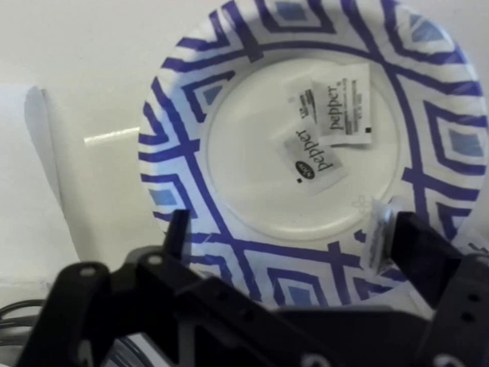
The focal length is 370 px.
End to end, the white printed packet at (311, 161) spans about 3.8 centimeters.
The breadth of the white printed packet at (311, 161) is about 2.2 centimeters.
